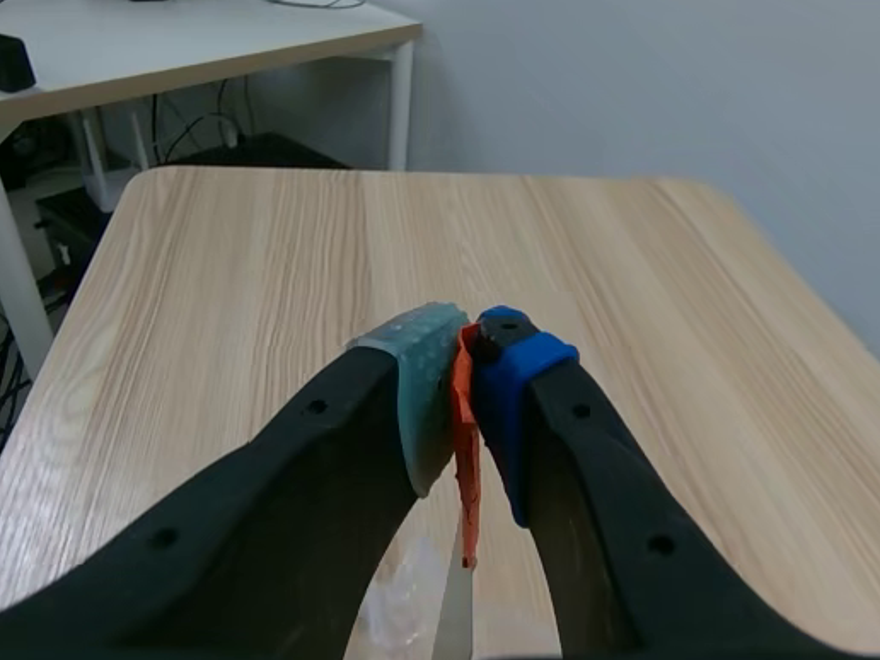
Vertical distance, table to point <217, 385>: 0.0 cm.
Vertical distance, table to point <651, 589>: 26.3 cm.
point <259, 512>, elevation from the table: 25.6 cm.
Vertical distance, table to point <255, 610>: 24.9 cm.
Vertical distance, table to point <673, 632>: 26.4 cm.
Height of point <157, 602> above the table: 26.0 cm.
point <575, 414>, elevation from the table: 25.2 cm.
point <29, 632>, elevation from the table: 26.0 cm.
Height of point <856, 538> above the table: 0.0 cm.
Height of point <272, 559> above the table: 25.0 cm.
